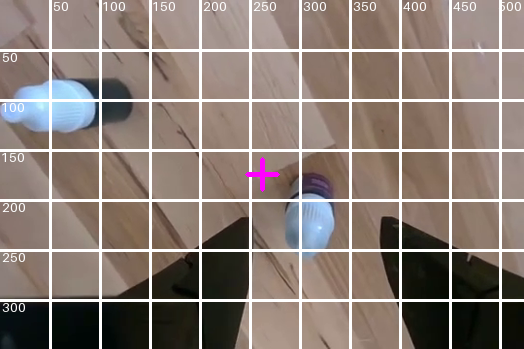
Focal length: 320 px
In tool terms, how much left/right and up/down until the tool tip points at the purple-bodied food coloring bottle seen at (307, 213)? Left 0.4 centimetres, then up 0.6 centimetres.
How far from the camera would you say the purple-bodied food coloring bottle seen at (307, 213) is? 10.6 centimetres.
